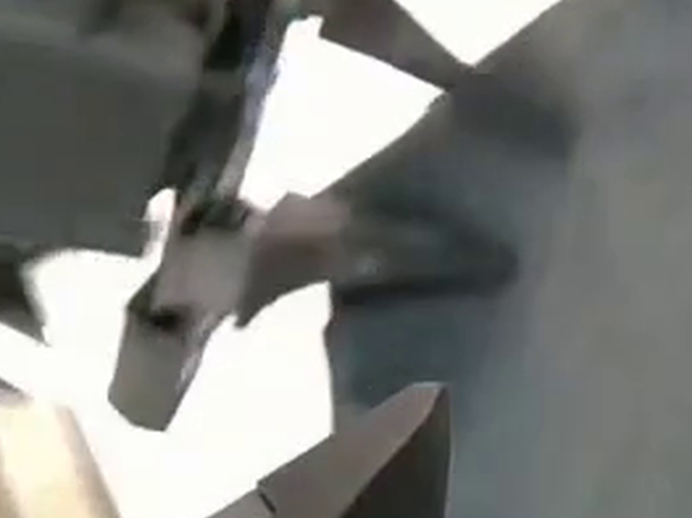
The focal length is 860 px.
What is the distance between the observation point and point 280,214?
247 mm

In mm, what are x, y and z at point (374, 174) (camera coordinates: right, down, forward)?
(11, -28, 289)

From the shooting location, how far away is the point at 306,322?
0.40 meters

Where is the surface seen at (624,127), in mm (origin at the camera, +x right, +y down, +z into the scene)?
(86, -41, 255)

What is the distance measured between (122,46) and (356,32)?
0.08m

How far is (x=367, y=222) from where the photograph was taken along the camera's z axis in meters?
0.26

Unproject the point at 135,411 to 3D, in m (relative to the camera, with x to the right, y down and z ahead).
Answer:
(-0.057, 0.043, 0.258)

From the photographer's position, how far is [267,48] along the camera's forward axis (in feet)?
0.77

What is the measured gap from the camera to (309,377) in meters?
0.39

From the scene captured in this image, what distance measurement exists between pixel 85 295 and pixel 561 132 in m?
0.38

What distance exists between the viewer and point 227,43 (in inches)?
8.91

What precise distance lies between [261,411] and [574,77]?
0.22m

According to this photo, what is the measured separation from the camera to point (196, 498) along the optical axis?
0.44 m

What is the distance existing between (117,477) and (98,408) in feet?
0.15

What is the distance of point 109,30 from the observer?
0.665 ft

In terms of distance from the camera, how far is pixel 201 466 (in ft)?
1.45
